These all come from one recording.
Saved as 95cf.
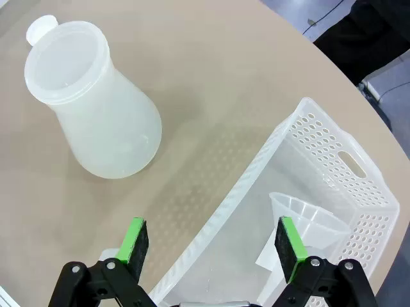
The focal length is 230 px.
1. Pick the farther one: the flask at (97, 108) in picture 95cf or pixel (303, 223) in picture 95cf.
Pixel (303, 223) in picture 95cf, by depth.
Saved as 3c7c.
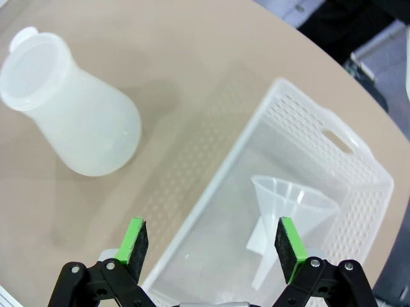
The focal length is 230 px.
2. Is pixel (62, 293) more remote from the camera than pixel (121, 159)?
No
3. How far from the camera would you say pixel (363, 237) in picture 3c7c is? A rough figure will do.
Its depth is about 23 cm.
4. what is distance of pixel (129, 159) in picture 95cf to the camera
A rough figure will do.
Approximately 21 cm.
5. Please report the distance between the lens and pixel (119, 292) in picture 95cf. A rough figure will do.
About 8 cm.
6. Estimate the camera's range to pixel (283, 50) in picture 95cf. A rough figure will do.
31 cm.
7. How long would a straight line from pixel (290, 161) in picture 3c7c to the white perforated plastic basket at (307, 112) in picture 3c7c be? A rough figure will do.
About 8 cm.
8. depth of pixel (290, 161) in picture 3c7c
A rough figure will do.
Its depth is about 29 cm.
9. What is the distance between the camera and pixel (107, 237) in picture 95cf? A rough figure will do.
24 cm from the camera.
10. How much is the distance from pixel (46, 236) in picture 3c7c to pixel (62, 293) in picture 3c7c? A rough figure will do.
Straight line: 22 cm.
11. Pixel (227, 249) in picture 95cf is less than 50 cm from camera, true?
Yes
